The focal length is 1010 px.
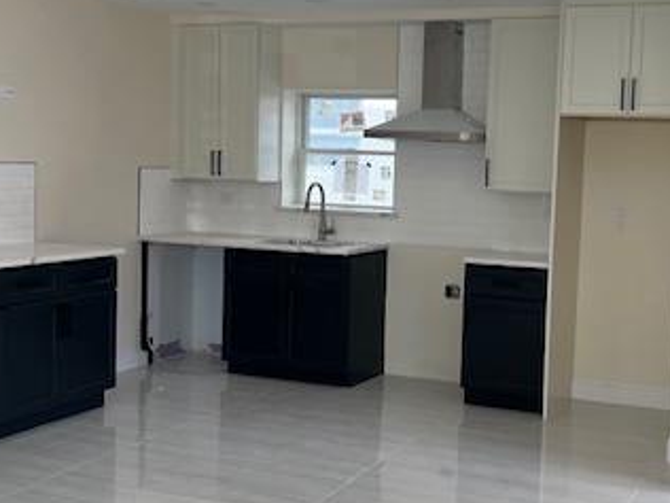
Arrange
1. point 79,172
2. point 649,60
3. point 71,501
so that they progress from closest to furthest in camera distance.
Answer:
point 71,501, point 649,60, point 79,172

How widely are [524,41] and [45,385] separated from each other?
3328 millimetres

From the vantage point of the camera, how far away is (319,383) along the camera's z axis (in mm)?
6483

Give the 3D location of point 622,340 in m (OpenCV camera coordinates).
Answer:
(1.78, 0.55, 6.17)

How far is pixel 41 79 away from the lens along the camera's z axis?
6.01m

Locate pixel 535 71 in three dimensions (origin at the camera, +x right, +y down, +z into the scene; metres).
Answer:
(1.20, -1.08, 5.97)

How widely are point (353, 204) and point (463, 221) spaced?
0.82 metres

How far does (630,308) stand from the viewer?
6124mm

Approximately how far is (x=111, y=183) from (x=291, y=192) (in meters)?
1.24

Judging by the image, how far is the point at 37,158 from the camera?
603 cm

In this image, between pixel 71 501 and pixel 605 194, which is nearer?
pixel 71 501

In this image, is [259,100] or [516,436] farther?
[259,100]

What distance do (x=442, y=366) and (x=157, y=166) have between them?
239cm

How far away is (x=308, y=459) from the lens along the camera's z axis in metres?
4.92

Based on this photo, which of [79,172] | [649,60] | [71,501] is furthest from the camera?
[79,172]

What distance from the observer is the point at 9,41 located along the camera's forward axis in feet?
18.9

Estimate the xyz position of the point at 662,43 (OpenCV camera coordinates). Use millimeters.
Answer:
(1781, -1130, 5364)

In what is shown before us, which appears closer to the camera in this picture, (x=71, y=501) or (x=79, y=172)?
(x=71, y=501)

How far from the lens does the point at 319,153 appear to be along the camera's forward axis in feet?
23.3

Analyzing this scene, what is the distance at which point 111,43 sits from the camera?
6560 millimetres

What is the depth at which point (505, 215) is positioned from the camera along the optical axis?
645 centimetres

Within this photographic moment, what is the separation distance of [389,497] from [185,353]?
3280 millimetres

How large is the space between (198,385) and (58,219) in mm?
1323
